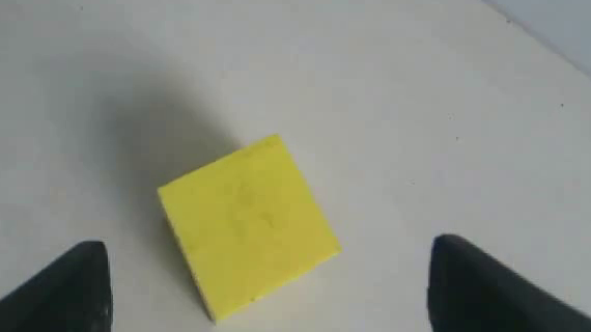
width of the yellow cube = 5.8 cm
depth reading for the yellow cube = 20.9 cm
